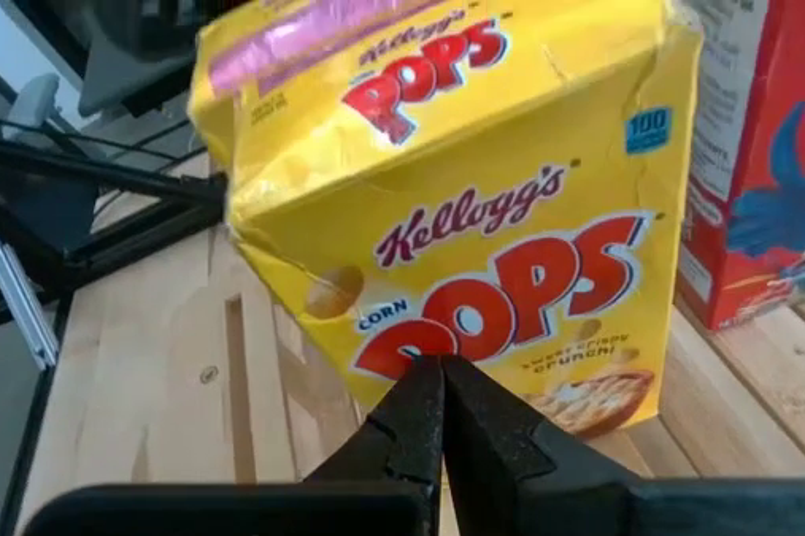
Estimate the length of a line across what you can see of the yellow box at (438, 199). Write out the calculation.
Real span ≈ 7.7 cm
Opposite edges: (234, 178), (679, 224)
Apparent span = sqrt((679 - 234)^2 + (224 - 178)^2) = 447 px
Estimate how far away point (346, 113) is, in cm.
7.7
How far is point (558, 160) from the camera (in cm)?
7.8
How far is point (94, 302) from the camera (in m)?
0.60
